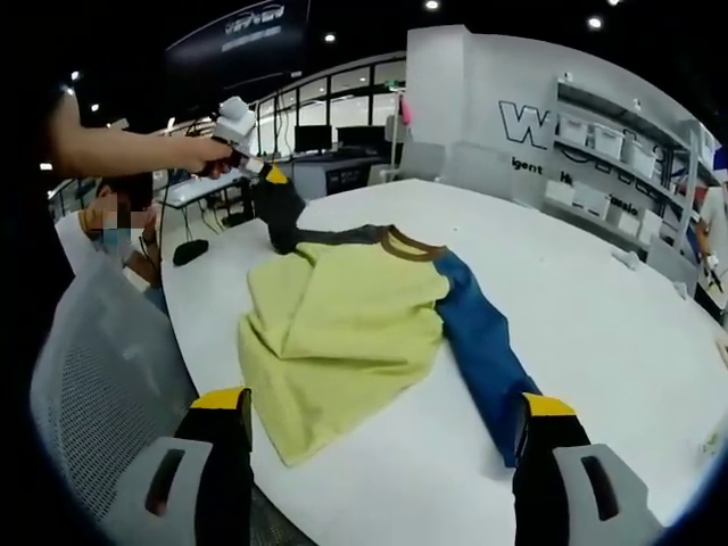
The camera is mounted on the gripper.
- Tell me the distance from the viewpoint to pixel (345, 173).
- 2227 mm
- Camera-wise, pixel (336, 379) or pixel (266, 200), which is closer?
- Pixel (336, 379)
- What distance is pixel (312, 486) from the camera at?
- 132 mm
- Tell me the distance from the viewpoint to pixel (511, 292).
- 348 mm
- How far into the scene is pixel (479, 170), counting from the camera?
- 1362 mm
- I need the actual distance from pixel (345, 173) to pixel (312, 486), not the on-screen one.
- 2467 mm
